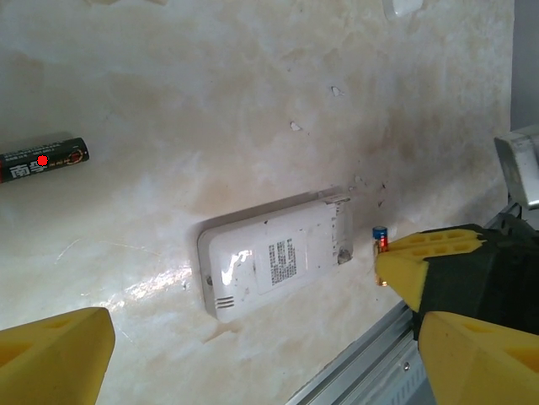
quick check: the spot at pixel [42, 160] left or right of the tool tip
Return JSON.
{"value": "left"}
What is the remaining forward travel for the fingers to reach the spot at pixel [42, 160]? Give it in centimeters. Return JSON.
{"value_cm": 5.1}
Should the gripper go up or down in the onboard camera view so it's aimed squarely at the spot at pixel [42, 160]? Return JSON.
{"value": "up"}
